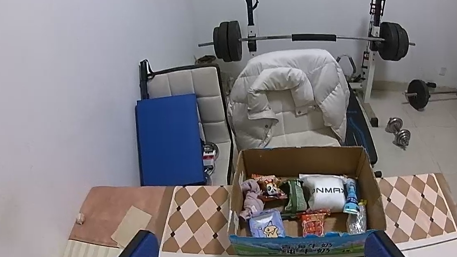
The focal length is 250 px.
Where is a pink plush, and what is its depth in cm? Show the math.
Position in the image: (252, 199)
Edge pixels: (251, 216), (252, 179)
Size in the image = sqrt((252 - 251)**2 + (216 - 179)**2) = 37 px
Actual size ~ 9.6 cm
Distance = focal length * actual size / size in the image = 250 * 9.6 / 37 = 64.9 cm
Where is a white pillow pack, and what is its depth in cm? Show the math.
Position in the image: (326, 193)
Edge pixels: (304, 193), (344, 193)
Size in the image = 344 - 304 = 40 px
Actual size ~ 10.3 cm
Distance = focal length * actual size / size in the image = 250 * 10.3 / 40 = 64.4 cm
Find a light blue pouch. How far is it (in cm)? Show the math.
Position in the image: (267, 226)
Edge pixels: (249, 230), (283, 221)
Size in the image = sqrt((283 - 249)**2 + (230 - 221)**2) = 35 px
Actual size ~ 8.2 cm
Distance = focal length * actual size / size in the image = 250 * 8.2 / 35 = 58.6 cm
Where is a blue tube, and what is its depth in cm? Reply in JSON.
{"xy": [351, 197], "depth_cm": 58.5}
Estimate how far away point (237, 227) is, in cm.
58.2
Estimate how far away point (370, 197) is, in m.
0.581
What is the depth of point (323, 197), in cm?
60.0
